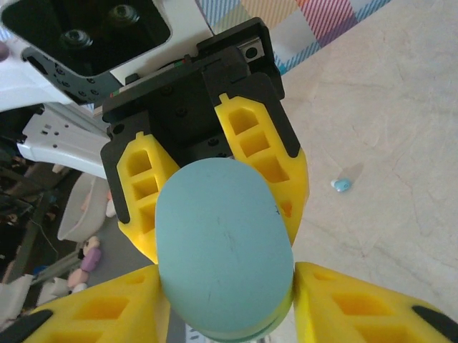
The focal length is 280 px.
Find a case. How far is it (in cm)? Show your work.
Location: (222, 246)
Edges: (159, 263), (287, 236)
Size in the image = √((287 − 159)² + (263 − 236)²) = 131 px
True size ≈ 3.9 cm
Distance from the camera = focal length × true size ÷ size in the image = 280 × 3.9 ÷ 131 = 8.3 cm
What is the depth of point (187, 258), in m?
0.08
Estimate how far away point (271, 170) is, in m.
0.11
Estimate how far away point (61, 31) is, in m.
0.09
